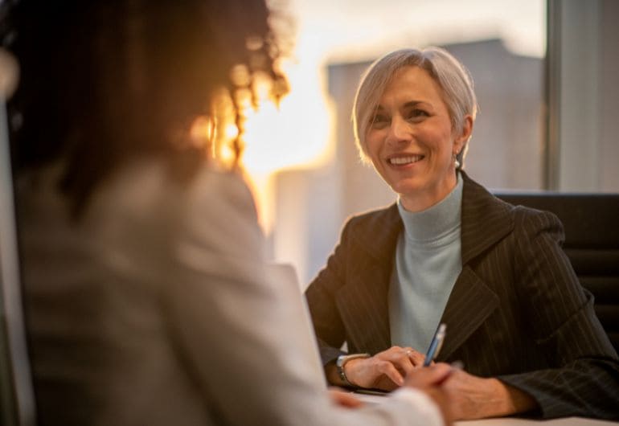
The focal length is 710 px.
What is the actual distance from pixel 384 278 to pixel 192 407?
3.15 ft

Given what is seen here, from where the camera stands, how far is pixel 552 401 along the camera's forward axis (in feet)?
3.95

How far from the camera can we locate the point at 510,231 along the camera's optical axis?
1.49 meters

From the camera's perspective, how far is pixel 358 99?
5.40 feet

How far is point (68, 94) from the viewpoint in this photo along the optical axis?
28.8 inches

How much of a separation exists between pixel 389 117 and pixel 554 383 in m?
0.70

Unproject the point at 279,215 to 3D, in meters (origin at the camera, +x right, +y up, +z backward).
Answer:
(-0.17, -0.01, -4.11)

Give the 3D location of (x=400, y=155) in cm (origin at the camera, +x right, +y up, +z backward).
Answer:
(21, 13, -162)

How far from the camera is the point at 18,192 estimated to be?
0.75 meters

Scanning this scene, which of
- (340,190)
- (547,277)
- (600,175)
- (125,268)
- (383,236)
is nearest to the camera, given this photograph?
(125,268)

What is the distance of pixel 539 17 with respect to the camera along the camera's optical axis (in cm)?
303

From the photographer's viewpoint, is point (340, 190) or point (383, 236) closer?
point (383, 236)

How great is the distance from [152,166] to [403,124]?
3.21 feet

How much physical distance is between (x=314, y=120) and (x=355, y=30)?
0.53 meters

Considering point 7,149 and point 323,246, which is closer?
point 7,149

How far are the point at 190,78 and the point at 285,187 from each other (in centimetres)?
336

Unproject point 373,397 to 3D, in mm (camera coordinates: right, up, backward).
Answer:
(116, -335, -1285)

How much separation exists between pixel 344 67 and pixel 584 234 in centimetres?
183

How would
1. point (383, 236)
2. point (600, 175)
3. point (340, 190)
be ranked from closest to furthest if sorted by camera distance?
point (383, 236) → point (600, 175) → point (340, 190)

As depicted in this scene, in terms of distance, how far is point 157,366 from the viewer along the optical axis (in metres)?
0.71

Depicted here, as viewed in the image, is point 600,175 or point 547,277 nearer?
point 547,277

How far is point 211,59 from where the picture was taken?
739 mm

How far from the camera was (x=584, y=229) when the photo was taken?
1.80 m
